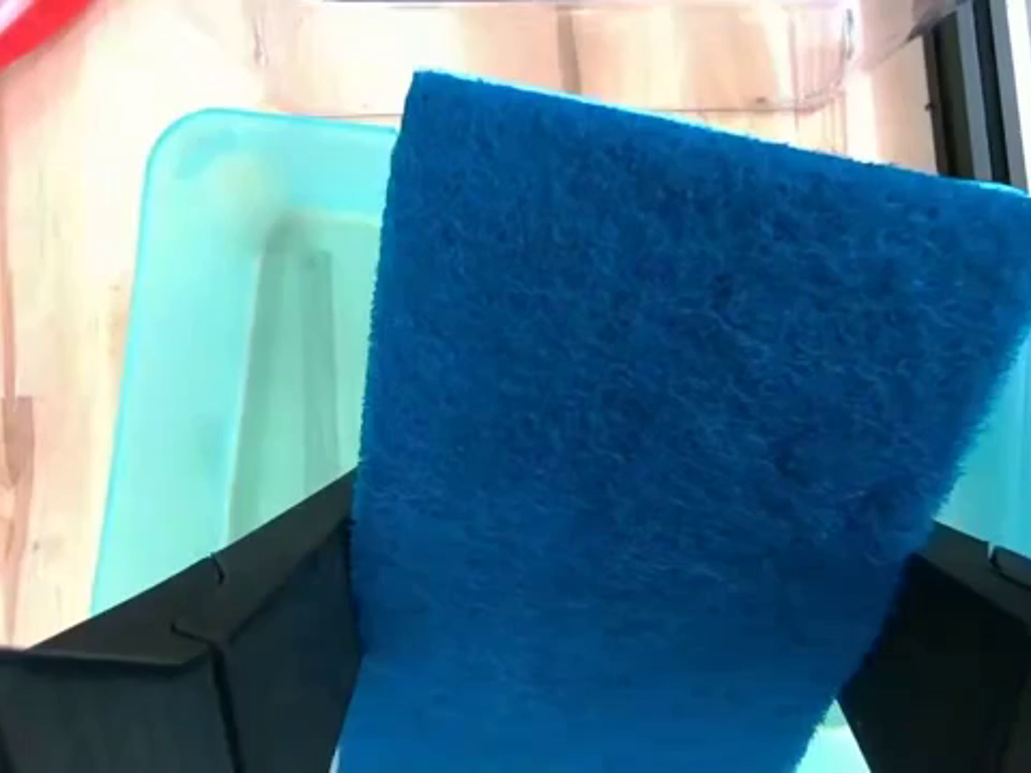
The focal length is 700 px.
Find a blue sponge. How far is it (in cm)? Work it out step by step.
Pixel: (694, 409)
Opposite edges: (363, 415), (929, 531)
Span in the image = sqrt((929 - 363)^2 + (531 - 415)^2) = 578 px
Real span: about 6.1 cm
Depth = focal length * real span / span in the image = 700 * 6.1 / 578 = 7.4 cm
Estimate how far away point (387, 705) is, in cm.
9.0
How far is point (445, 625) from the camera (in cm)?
8.4
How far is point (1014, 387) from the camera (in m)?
0.202
